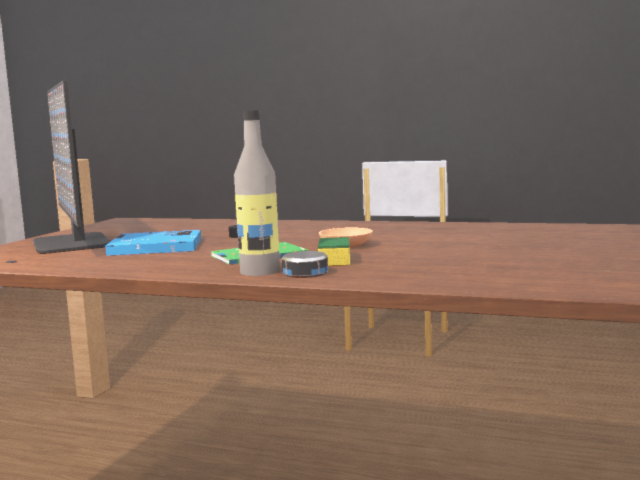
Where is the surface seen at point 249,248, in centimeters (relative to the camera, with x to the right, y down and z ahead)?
(-13.0, 1.6, 136.3)

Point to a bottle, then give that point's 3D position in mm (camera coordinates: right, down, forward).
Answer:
(256, 204), at (-116, -65, 1347)

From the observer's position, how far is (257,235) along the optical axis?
135.6 centimetres

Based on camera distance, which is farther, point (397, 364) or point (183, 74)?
point (183, 74)

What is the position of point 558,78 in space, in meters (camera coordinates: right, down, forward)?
(1.273, -0.862, 3.951)

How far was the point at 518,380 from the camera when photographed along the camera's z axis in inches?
117.91

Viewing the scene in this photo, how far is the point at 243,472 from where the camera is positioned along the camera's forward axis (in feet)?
7.606

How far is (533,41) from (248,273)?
3098mm

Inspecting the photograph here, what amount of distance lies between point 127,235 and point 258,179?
56.6cm

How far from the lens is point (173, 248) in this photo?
1.651m

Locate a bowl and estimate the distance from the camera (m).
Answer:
(353,240), 1.583 m

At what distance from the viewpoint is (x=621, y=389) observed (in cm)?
285.5

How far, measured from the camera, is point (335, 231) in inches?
66.30

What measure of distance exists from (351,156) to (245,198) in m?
3.121

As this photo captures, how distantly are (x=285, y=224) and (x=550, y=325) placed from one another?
7.149ft

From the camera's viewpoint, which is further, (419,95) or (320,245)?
(419,95)

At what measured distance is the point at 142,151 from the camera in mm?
4917

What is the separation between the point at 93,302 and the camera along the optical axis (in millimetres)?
2981
